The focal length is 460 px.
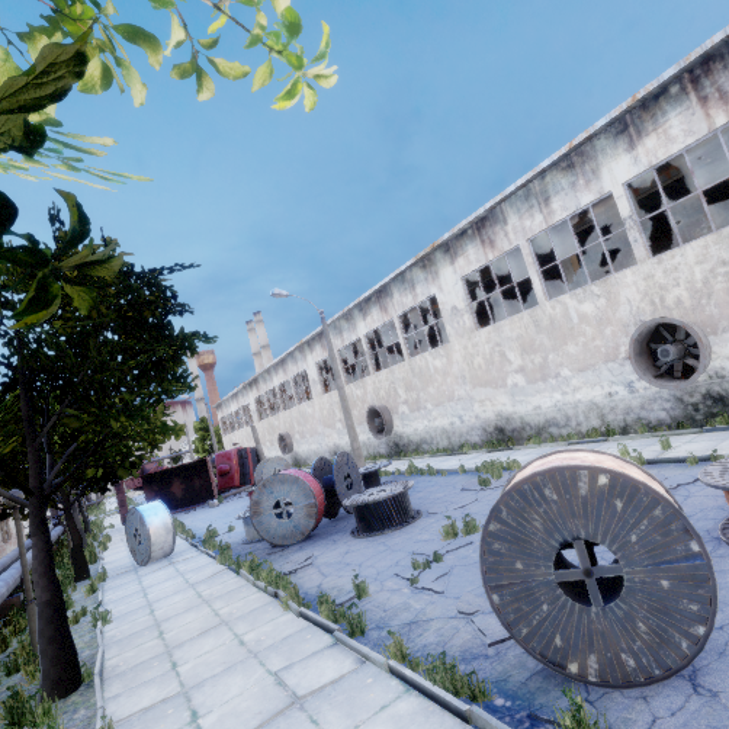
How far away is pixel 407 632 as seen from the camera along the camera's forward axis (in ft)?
21.9

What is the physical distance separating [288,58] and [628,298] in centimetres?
1588

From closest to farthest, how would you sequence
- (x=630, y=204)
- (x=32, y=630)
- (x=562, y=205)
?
(x=32, y=630)
(x=630, y=204)
(x=562, y=205)

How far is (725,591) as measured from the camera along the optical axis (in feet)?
17.5

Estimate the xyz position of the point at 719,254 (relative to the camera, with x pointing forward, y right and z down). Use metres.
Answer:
(12.44, 9.99, -3.08)

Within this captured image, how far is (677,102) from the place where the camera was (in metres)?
12.6

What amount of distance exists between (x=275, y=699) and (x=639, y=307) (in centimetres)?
1454

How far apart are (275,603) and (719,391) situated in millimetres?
13239

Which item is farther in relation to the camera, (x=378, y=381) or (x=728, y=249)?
(x=378, y=381)

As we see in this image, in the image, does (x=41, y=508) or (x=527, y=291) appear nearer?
(x=41, y=508)

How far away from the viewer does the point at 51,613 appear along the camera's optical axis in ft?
26.7

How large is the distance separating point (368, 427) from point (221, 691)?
24853 millimetres

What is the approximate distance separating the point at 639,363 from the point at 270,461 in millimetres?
20778

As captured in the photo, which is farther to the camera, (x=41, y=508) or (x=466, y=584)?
(x=41, y=508)

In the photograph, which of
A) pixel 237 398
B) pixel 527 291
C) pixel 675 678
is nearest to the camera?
pixel 675 678

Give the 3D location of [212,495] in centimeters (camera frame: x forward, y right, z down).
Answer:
(3409, -1067, 928)

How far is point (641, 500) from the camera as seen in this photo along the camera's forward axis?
4238mm

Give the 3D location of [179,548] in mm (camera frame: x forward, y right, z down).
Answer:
(18896, -7165, 7139)

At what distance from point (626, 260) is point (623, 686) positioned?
101 feet

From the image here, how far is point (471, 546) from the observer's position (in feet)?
30.7

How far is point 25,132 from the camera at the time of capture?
1.05 m

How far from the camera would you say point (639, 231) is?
46.7 feet

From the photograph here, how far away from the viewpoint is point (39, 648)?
8.01m
